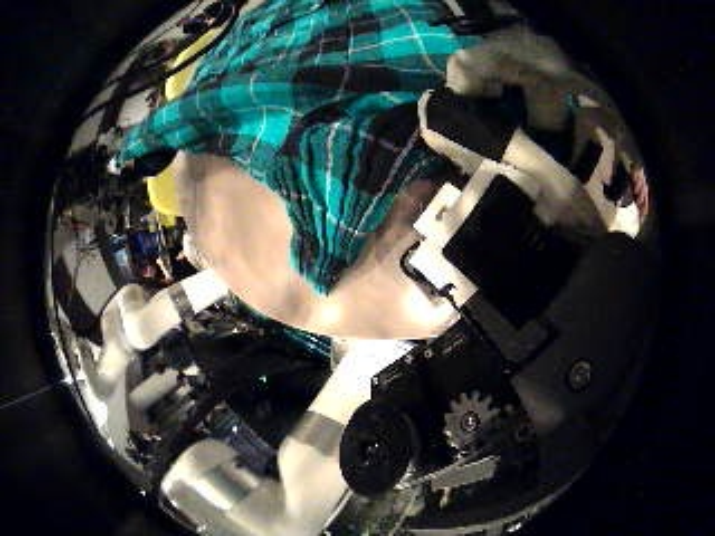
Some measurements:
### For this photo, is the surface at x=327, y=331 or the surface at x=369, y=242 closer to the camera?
the surface at x=369, y=242

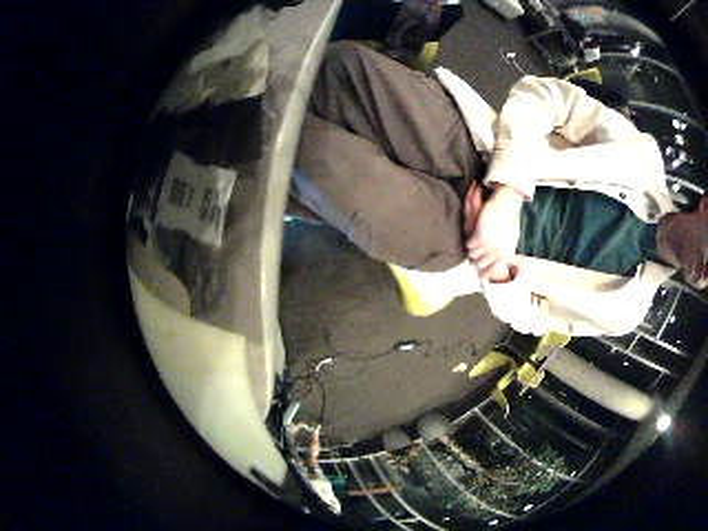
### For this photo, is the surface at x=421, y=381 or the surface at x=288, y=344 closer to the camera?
the surface at x=288, y=344

